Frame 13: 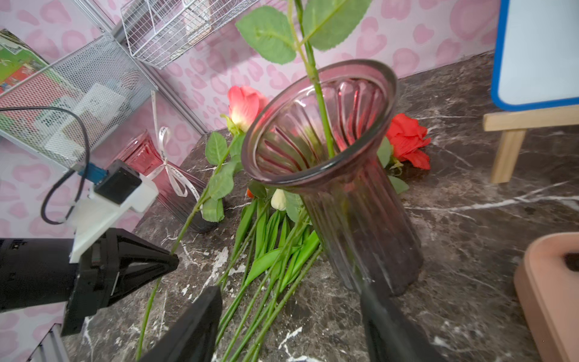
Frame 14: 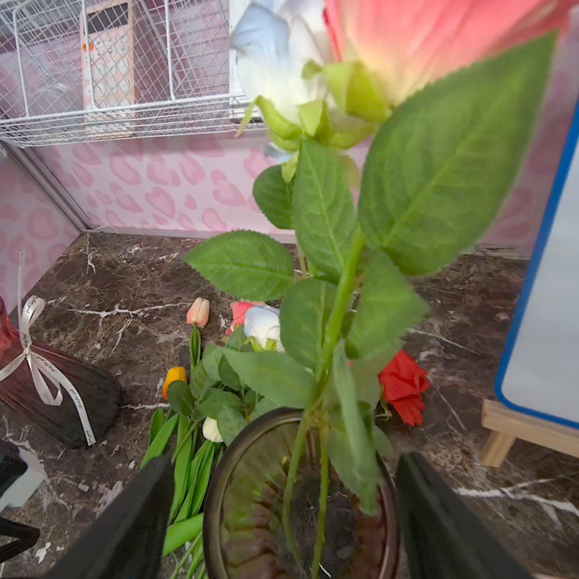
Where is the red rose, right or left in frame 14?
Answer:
Right.
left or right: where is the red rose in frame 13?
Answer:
Right.
